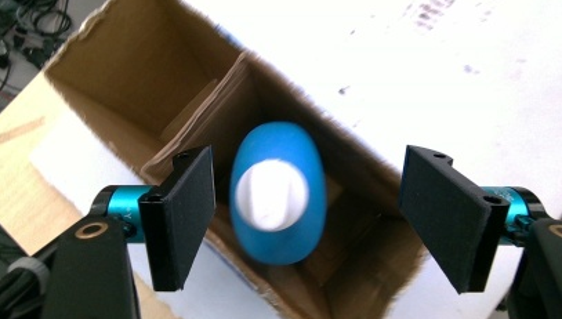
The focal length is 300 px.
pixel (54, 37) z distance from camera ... 119.9 cm.
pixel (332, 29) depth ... 36.3 cm.
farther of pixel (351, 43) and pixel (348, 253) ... Pixel (351, 43).
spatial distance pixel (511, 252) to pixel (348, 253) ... 16.7 cm.
